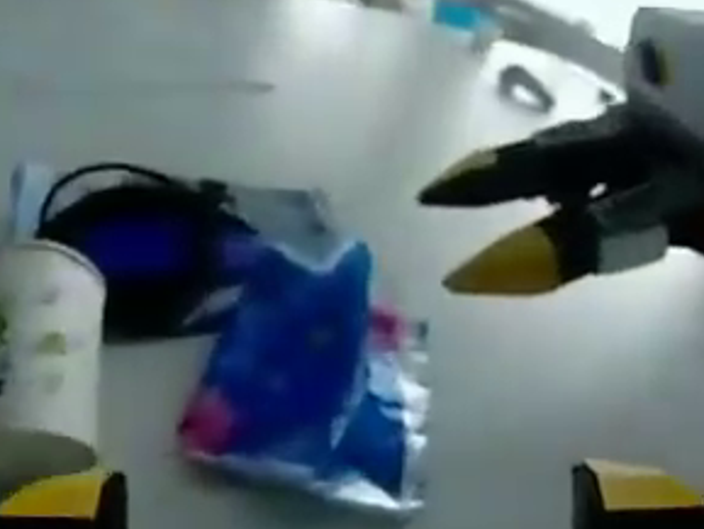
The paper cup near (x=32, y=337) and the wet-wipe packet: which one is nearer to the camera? The paper cup
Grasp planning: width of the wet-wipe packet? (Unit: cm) ~11.1cm
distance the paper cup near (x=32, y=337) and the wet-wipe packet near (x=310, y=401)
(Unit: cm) ~11.9cm
